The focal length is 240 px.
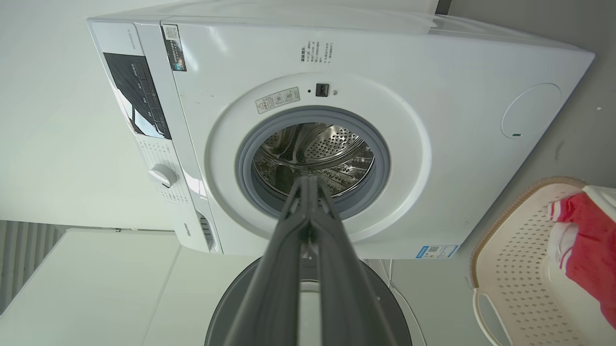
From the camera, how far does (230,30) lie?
33.9 cm

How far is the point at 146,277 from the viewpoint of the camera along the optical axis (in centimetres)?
122.7

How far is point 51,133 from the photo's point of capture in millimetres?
1094

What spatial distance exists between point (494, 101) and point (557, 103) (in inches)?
5.07

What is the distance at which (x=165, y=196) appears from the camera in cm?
56.6

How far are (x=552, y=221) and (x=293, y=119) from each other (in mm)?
502

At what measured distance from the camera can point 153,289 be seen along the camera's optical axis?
117.7cm

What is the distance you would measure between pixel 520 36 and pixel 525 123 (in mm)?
157

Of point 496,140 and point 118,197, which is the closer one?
point 496,140

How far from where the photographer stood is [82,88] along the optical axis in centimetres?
96.0

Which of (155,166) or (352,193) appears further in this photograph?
(352,193)

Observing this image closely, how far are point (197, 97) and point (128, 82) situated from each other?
0.119 metres

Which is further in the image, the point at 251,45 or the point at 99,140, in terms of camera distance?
the point at 99,140

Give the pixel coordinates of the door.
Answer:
(385, 307)

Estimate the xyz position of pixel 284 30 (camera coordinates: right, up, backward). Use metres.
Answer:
(-0.030, 0.199, -0.339)

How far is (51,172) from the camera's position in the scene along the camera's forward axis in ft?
4.053

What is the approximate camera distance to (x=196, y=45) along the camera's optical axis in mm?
352

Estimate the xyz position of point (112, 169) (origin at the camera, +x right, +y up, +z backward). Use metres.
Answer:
(-1.011, 0.003, -1.229)
